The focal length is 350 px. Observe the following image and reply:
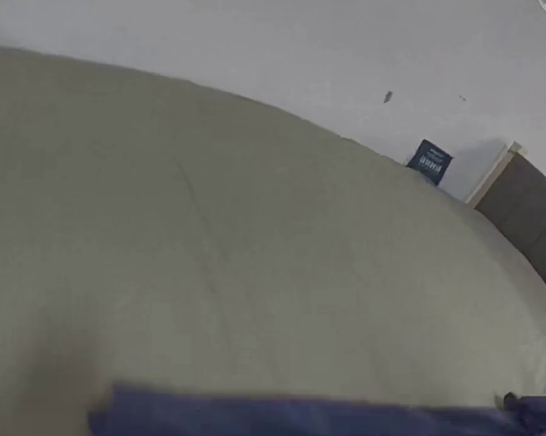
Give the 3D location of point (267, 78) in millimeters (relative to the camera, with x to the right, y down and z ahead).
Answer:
(-5, -413, 1009)

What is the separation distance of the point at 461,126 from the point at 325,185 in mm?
907

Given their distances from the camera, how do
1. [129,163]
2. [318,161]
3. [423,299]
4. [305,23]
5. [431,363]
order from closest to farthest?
[431,363] → [129,163] → [423,299] → [318,161] → [305,23]

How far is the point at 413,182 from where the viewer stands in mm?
1072

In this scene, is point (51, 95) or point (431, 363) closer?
point (431, 363)

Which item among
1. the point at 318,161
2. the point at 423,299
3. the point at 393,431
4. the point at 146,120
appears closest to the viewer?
the point at 393,431

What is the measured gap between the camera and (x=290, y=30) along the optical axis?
3.088 ft

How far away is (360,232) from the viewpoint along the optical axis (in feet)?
1.775

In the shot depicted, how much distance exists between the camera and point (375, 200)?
0.715 m

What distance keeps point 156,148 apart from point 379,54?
0.850m

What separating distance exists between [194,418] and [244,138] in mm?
553

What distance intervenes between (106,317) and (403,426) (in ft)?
0.868

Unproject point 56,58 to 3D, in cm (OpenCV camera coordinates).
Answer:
(-52.7, -46.1, 76.7)

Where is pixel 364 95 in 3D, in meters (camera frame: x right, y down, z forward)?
(0.296, -0.401, 1.102)

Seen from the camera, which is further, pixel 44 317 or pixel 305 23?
pixel 305 23

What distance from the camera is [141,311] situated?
0.243 m

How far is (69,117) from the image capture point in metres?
0.468

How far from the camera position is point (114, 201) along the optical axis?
338 millimetres

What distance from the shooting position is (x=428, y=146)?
4.130 ft

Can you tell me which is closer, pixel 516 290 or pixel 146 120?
pixel 146 120

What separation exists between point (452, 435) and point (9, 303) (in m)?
0.406

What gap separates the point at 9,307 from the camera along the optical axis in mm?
192

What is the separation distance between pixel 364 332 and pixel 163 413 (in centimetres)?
23.3
